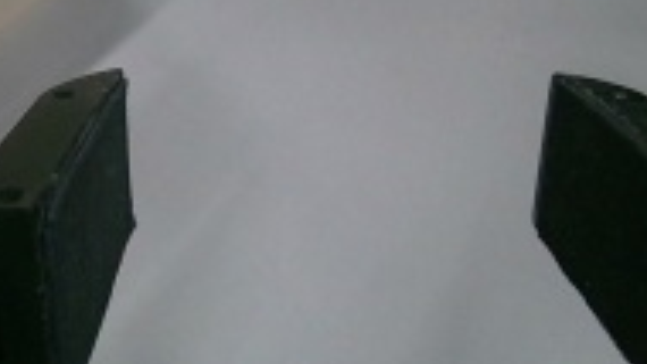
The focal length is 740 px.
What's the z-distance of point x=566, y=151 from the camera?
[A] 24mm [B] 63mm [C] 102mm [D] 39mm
C
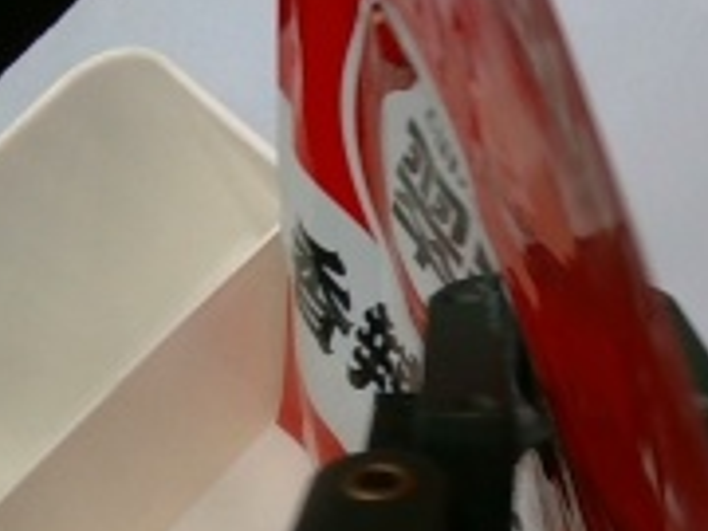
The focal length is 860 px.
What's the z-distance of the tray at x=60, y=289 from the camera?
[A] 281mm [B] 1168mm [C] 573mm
A
